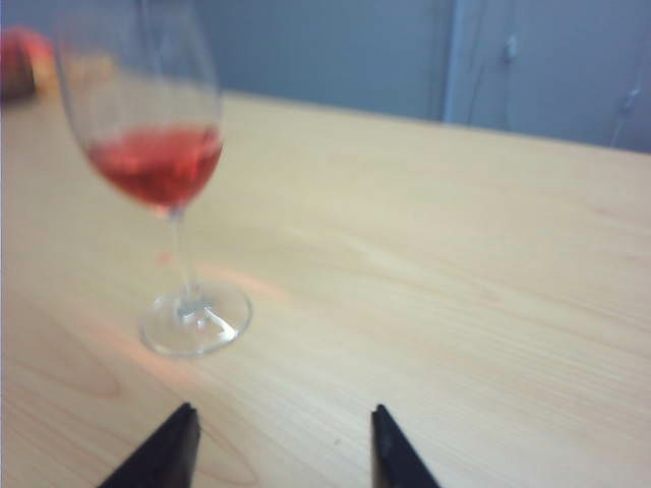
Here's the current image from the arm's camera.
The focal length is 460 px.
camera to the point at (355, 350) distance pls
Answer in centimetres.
About 30.2 cm
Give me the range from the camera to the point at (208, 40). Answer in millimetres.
About 2234 mm
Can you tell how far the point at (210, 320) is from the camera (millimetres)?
About 328 mm
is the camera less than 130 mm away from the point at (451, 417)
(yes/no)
No
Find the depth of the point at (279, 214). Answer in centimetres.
About 46.8 cm
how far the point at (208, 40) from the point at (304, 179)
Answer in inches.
About 78.7 in
